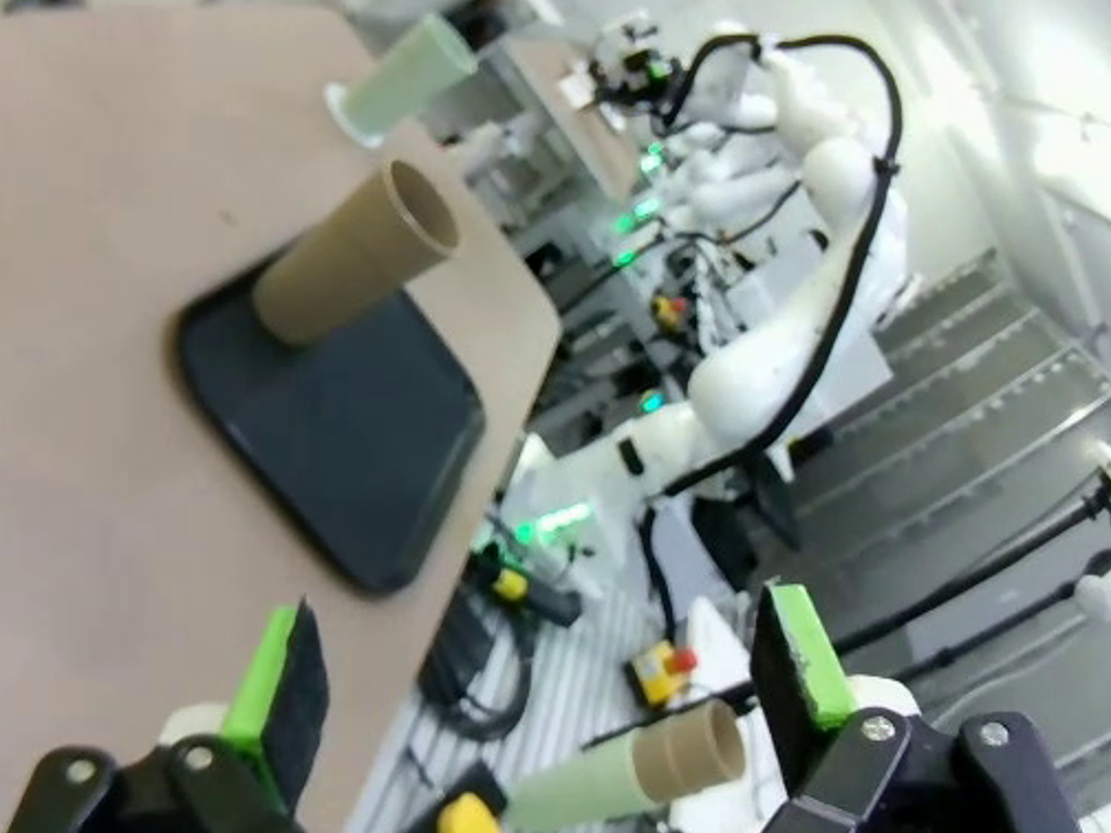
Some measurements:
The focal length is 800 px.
How much length does the brown cup at pixel (395, 228) have?
6.7 in
How wide is the brown cup at pixel (395, 228), so I know how far to open the claw?
2.8 in
Tell me the distance from the viewpoint to the brown cup at pixel (395, 228).
21.7 in
